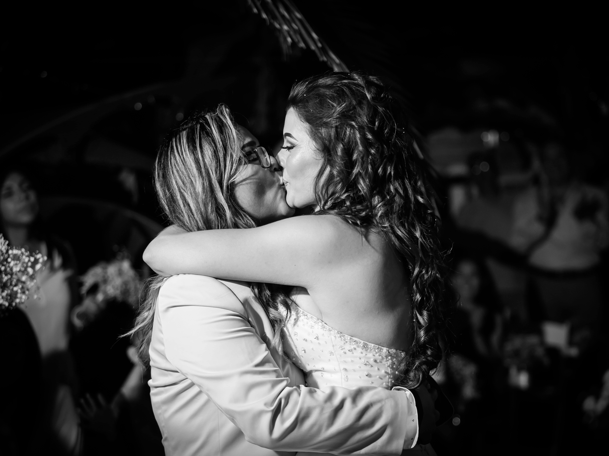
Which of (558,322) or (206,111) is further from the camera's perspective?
(558,322)

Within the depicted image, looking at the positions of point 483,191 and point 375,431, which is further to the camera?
point 483,191

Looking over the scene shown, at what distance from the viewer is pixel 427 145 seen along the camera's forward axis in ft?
11.4

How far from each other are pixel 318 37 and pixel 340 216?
1.10 metres

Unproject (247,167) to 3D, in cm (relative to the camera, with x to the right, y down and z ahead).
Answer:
(-18, -19, 165)

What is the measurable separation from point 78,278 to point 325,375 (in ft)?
4.96

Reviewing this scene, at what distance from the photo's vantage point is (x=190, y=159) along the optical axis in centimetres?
162

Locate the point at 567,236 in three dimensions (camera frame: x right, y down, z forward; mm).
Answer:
(2076, 71, 4088)

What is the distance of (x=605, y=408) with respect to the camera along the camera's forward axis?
396 cm

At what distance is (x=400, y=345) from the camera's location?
1.64 meters

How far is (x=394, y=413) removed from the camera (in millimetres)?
1413

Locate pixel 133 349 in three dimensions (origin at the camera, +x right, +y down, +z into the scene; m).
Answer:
(-0.86, 0.61, 2.61)

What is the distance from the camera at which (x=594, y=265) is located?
408 centimetres

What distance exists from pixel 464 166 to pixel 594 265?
127 cm

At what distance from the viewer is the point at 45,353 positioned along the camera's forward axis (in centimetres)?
238

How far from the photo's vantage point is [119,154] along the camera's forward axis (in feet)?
8.52

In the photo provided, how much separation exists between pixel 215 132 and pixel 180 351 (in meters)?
0.68

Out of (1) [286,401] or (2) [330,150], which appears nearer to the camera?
(1) [286,401]

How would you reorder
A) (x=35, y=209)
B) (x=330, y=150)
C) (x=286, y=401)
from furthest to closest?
(x=35, y=209) → (x=330, y=150) → (x=286, y=401)

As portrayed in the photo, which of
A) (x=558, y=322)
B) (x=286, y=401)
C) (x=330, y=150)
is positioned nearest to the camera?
(x=286, y=401)

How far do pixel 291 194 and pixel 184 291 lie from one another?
1.54 feet

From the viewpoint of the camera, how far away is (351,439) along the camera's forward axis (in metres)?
1.36

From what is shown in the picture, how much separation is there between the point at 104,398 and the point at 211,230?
154cm
